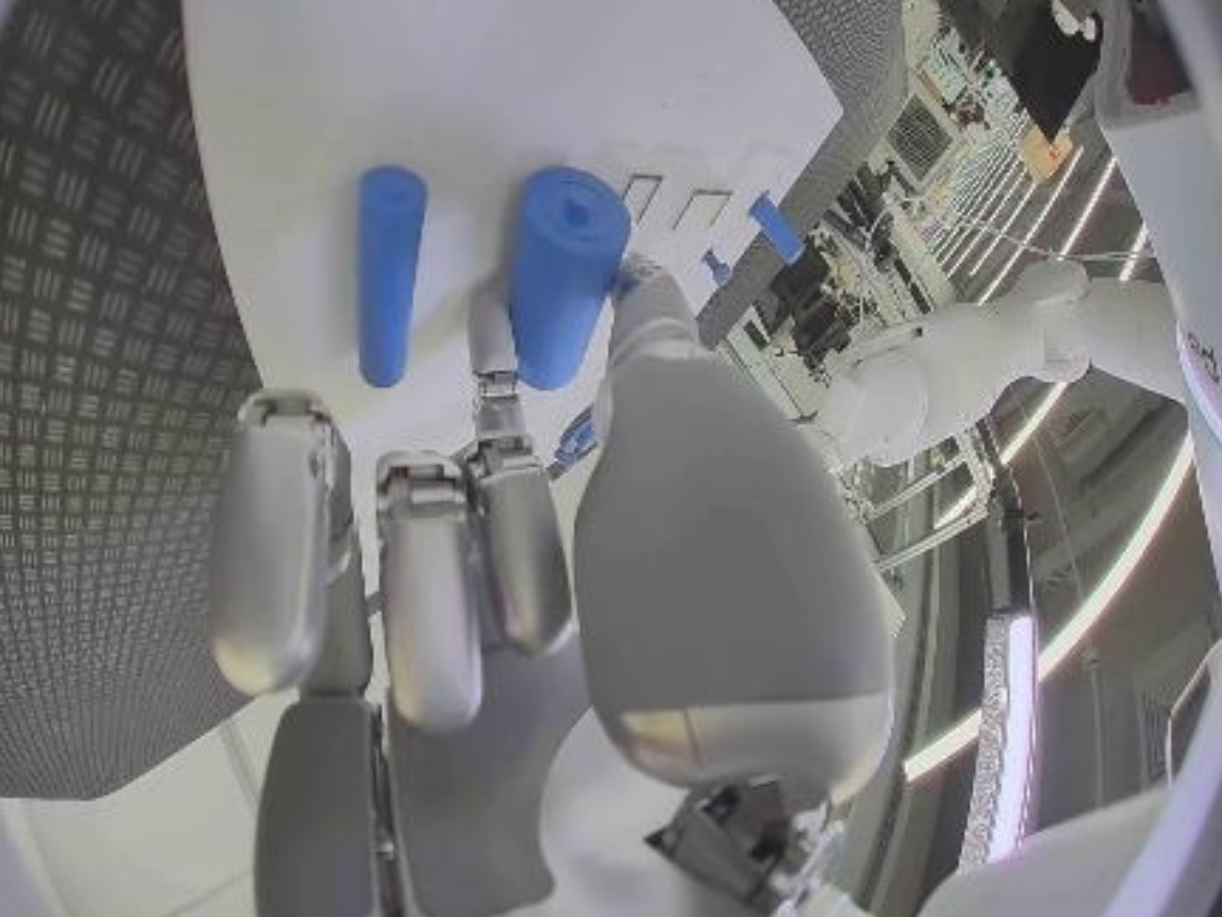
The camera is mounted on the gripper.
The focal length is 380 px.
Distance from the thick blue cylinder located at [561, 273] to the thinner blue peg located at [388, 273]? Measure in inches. 1.8
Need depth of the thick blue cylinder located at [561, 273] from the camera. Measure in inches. 4.1
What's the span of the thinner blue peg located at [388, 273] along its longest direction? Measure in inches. 1.9
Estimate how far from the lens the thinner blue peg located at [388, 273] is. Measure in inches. 3.0
